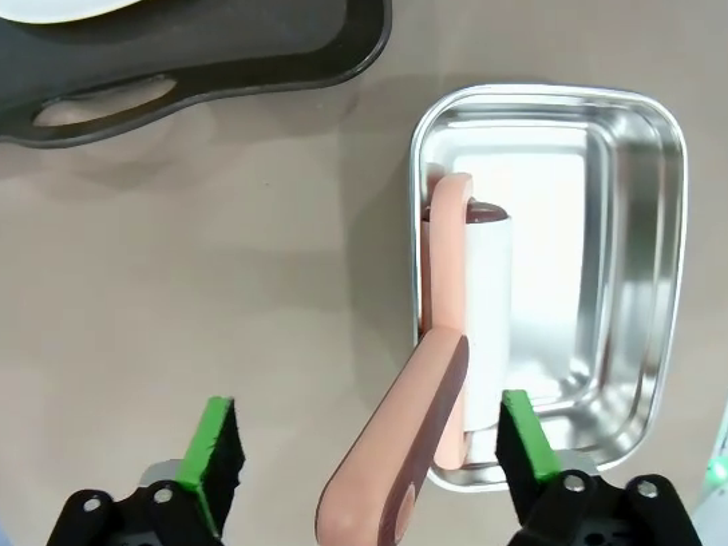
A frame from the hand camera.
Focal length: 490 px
Please tell me whether the surface at (x=593, y=6) or the pink handle at (x=396, y=474) is farther from the camera.
(1) the surface at (x=593, y=6) (2) the pink handle at (x=396, y=474)
1
Estimate the distance that separates the surface at (x=442, y=250) and the pink handle at (x=396, y=474).
(1) 98mm (2) 56mm
1
how far away is the surface at (x=366, y=12) from the surface at (x=593, y=6)
(1) 822mm (2) 438mm (3) 233mm (4) 124mm
4
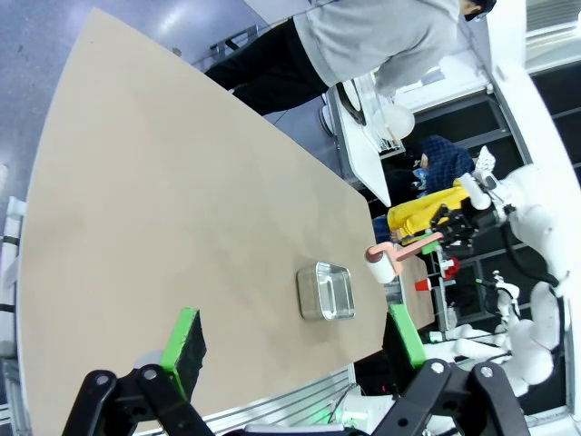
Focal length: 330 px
Please tell me whether the surface at (x=541, y=98) or the counter at (x=163, y=209) is farther from the camera.
(1) the surface at (x=541, y=98) (2) the counter at (x=163, y=209)
1
Estimate the distance that separates the counter at (x=163, y=209) and the surface at (x=75, y=178).
(1) 136mm (2) 50mm (3) 83mm (4) 222mm
1
how far away is the surface at (x=351, y=331) from the surface at (x=392, y=246)
(1) 322mm (2) 207mm
1
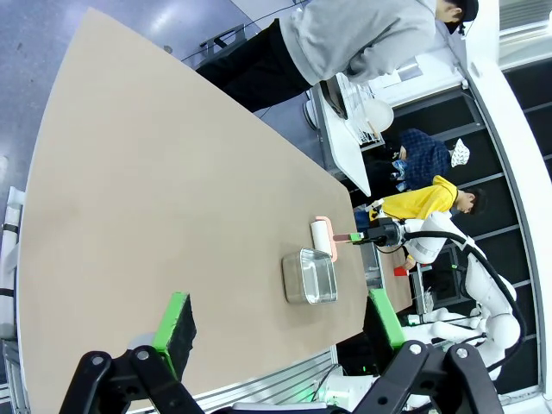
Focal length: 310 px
Please tell me whether the table at (x=156, y=191) or the surface at (x=221, y=135) is farther from the camera.
(1) the surface at (x=221, y=135) (2) the table at (x=156, y=191)
1
Estimate the distance that separates the surface at (x=382, y=360) and the table at (x=156, y=191).
(1) 405mm (2) 281mm
1
how far away is the surface at (x=221, y=135) from the surface at (x=379, y=305)
(1) 554mm (2) 285mm
1
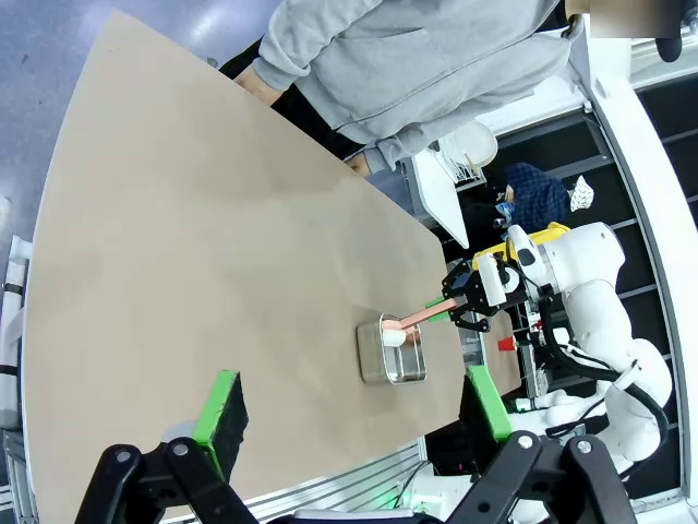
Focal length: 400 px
Please tell me whether the surface at (x=348, y=298) or the surface at (x=585, y=121) is farther from the camera.
(1) the surface at (x=585, y=121) (2) the surface at (x=348, y=298)
1
Estimate the distance that separates the surface at (x=348, y=298) and the surface at (x=225, y=51).
(1) 1813mm (2) 859mm
1
how far away is the surface at (x=635, y=164) from the surface at (x=605, y=70)
(1) 1159mm (2) 254mm (3) 2475mm (4) 542mm
1
